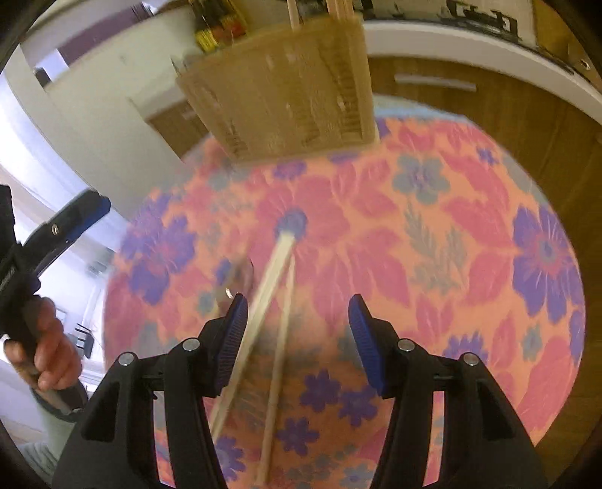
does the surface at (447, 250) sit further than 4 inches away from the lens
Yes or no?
Yes

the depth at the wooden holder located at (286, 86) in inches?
I'd say 6.7 inches.

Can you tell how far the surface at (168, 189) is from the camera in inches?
12.3 inches.

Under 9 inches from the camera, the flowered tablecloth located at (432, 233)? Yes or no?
Yes

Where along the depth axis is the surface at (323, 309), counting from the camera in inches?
Close to 6.6 inches.

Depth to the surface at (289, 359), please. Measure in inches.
6.2 inches or so.

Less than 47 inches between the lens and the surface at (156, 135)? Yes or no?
Yes

